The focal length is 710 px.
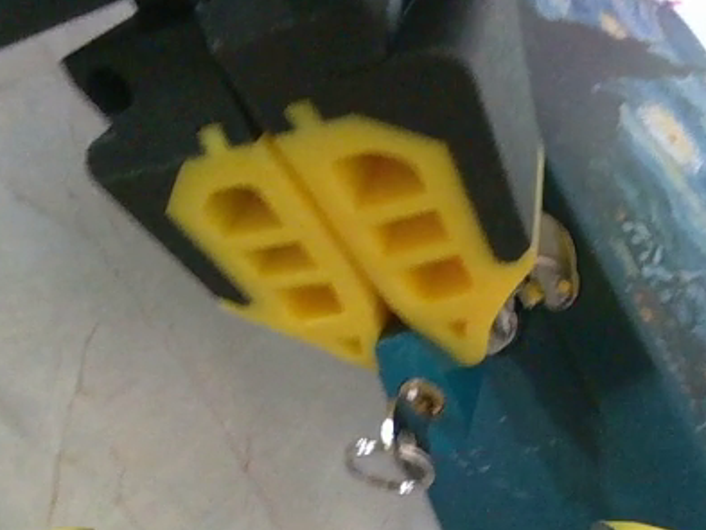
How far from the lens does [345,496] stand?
16.4 cm

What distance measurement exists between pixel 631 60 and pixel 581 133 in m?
0.057

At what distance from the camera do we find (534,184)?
101mm

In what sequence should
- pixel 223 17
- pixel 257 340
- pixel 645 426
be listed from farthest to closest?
pixel 257 340 > pixel 645 426 > pixel 223 17

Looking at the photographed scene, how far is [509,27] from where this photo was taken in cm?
9.3

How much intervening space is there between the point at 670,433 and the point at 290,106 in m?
0.088

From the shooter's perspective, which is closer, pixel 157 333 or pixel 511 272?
pixel 511 272

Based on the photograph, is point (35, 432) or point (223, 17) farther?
point (35, 432)

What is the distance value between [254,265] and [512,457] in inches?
3.07

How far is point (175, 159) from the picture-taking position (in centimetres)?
9.0

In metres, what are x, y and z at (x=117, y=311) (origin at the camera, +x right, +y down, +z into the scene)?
(-0.053, 0.010, 0.156)

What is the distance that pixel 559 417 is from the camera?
14.1 centimetres

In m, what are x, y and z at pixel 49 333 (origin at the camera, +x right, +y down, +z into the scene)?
(-0.064, 0.014, 0.145)

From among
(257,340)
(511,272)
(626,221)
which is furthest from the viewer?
(257,340)

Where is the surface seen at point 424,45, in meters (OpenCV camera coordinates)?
(0.007, -0.023, 0.074)

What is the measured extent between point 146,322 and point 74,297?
17 millimetres

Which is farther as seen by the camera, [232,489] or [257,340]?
[257,340]

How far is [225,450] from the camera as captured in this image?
0.503 feet

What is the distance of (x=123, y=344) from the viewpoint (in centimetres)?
15.3

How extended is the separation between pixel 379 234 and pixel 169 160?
0.030 meters

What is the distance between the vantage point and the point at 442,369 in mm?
123

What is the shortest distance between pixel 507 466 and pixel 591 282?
0.150ft

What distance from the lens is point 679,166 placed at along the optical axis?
177mm
